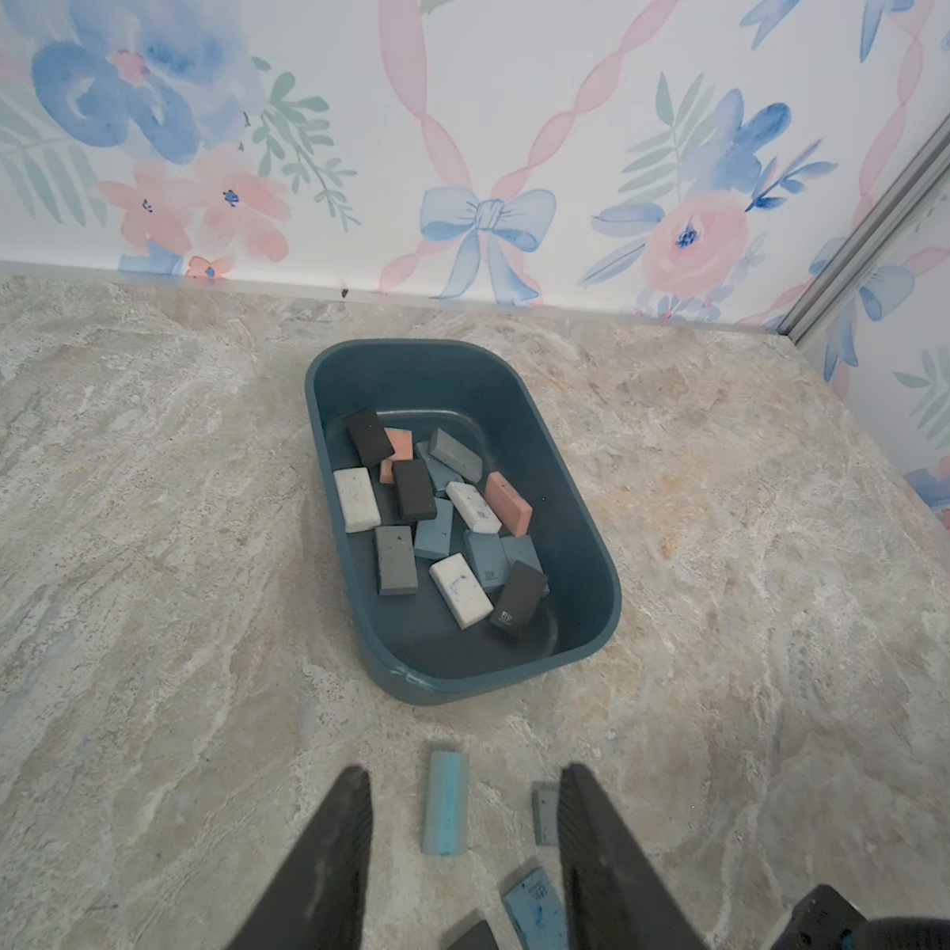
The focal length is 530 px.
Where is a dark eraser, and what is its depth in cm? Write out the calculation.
Pixel: (523, 585)
Edge pixels: (504, 630), (532, 568)
Apparent span = sqrt((532 - 504)^2 + (630 - 568)^2) = 68 px
Real span ≈ 4.3 cm
Depth = focal length * real span / apparent span = 530 * 4.3 / 68 = 33.5 cm
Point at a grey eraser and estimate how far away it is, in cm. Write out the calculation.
Pixel: (392, 536)
Edge pixels: (393, 525), (399, 595)
Apparent span = sqrt((399 - 393)^2 + (595 - 525)^2) = 70 px
Real span ≈ 4.5 cm
Depth = focal length * real span / apparent span = 530 * 4.5 / 70 = 34.1 cm
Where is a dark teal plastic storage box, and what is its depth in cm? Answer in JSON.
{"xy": [428, 384], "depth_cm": 43.2}
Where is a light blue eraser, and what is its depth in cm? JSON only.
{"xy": [444, 833], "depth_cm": 27.2}
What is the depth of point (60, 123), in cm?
39.2
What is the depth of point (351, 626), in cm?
33.2
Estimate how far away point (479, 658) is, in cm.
34.0
